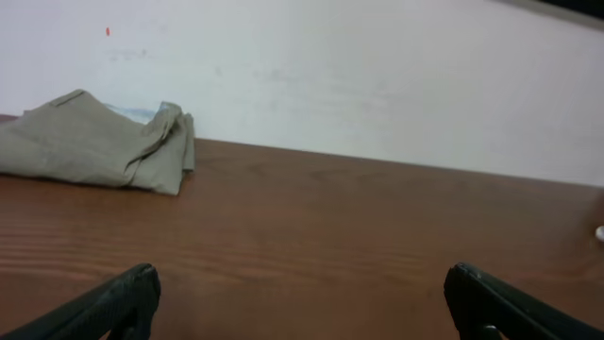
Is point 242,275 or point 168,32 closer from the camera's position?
point 242,275

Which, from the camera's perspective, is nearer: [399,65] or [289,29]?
[289,29]

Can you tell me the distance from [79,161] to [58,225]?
0.09m

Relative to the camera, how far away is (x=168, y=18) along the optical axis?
0.50 m

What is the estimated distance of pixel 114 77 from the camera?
0.53 meters

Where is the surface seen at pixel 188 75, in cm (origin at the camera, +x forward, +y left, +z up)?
(54.3, 20.6, 17.0)

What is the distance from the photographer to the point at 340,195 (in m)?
0.52

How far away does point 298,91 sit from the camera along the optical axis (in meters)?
0.59

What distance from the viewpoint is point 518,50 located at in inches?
24.57

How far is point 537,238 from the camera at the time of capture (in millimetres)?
529

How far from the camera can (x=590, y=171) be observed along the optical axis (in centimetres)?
81.9

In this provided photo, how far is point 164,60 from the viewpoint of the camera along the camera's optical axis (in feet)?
1.73

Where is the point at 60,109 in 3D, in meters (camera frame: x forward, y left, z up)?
(0.425, 0.341, 0.087)

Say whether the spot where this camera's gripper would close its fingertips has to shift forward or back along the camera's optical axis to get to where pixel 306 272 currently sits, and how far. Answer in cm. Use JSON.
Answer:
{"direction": "forward", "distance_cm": 25.5}

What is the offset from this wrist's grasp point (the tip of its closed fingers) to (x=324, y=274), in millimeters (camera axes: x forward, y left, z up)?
(258, -24, -85)

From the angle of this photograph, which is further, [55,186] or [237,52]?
[237,52]

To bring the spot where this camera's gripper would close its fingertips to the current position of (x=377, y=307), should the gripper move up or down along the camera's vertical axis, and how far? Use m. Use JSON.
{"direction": "down", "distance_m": 0.112}

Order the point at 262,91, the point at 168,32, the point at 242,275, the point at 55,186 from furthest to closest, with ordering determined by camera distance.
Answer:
the point at 262,91
the point at 168,32
the point at 55,186
the point at 242,275

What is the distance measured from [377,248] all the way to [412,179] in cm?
26.9

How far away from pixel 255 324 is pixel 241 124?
15.88 inches

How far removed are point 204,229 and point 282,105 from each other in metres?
0.31

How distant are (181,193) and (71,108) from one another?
0.651 feet

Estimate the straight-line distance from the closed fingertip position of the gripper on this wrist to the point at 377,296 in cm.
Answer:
28.1

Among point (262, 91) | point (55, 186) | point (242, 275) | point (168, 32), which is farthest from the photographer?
point (262, 91)

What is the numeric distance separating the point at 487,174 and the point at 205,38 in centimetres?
70.7

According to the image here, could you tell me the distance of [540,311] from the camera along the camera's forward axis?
6.2cm

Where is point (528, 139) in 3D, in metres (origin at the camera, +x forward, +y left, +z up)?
(0.733, -0.543, 0.076)
